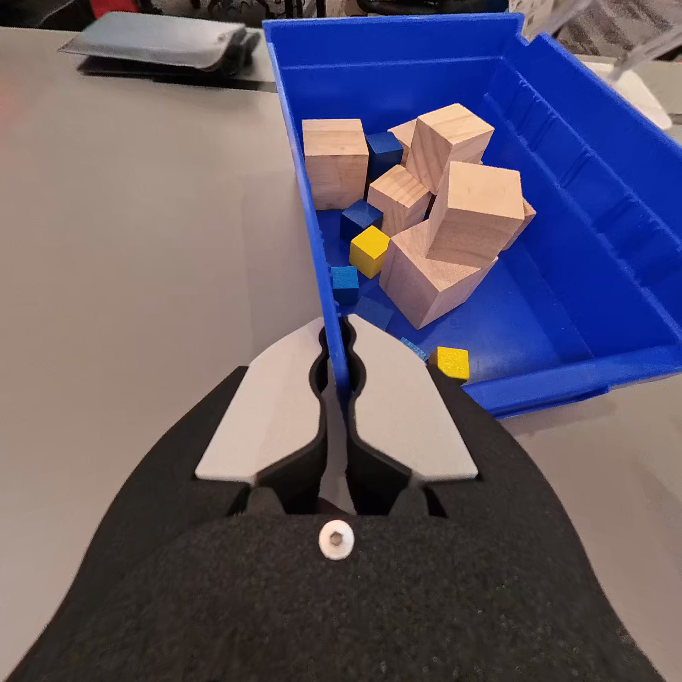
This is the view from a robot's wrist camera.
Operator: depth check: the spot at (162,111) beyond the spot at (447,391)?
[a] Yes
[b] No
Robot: [a] Yes
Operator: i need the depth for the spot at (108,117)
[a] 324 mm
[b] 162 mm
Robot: [a] 324 mm
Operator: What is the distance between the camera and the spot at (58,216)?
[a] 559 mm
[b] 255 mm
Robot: [b] 255 mm
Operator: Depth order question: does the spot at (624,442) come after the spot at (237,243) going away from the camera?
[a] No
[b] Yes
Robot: [a] No
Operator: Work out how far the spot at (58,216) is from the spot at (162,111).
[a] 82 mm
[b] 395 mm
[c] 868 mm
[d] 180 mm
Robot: [d] 180 mm
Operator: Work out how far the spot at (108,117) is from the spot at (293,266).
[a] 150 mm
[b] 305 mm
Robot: [b] 305 mm
